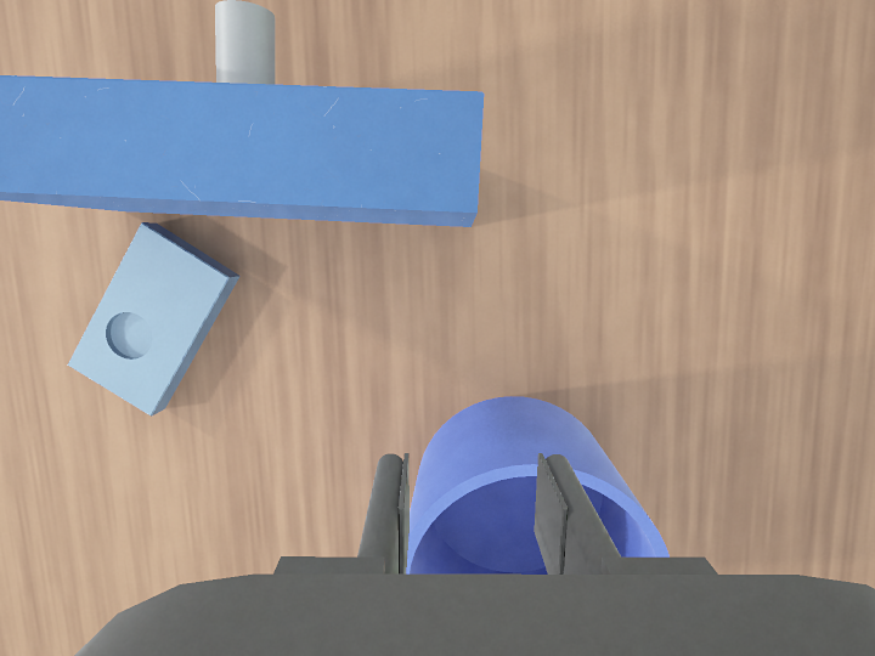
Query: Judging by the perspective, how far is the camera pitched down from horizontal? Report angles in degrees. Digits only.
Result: 80
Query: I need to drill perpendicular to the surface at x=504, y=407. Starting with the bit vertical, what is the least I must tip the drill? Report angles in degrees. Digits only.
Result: 89
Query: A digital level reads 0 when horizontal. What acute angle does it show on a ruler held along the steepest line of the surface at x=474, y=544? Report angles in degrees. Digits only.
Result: 0
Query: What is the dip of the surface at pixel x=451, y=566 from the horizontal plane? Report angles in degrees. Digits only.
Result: 89
